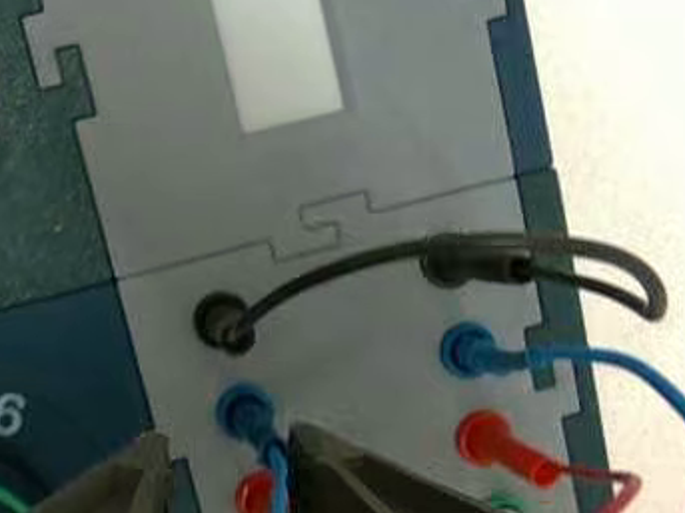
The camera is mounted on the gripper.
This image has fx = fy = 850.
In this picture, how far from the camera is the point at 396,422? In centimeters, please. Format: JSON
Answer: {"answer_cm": 21.2}
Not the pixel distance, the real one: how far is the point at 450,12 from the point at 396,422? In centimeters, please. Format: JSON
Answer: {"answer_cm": 9.8}
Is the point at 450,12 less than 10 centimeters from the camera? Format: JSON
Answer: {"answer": false}
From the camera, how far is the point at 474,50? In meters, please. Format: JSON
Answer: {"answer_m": 0.211}
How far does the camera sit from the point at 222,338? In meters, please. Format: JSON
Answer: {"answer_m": 0.196}
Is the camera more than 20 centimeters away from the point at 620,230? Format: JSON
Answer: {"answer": true}
